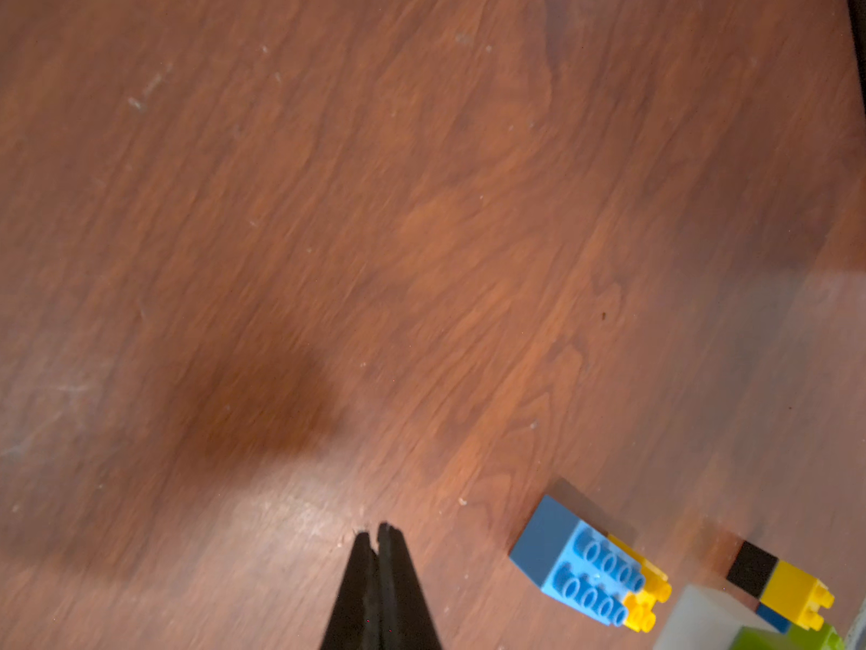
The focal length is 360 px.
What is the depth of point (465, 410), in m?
0.135
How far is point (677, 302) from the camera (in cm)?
17.7
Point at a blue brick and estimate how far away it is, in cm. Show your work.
Position in the image: (563, 553)
Edge pixels: (556, 599), (601, 535)
Apparent size = sqrt((601 - 556)**2 + (599 - 535)**2) = 78 px
True size ~ 3.1 cm
Depth = focal length * true size / apparent size = 360 * 3.1 / 78 = 14.3 cm
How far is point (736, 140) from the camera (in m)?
0.172
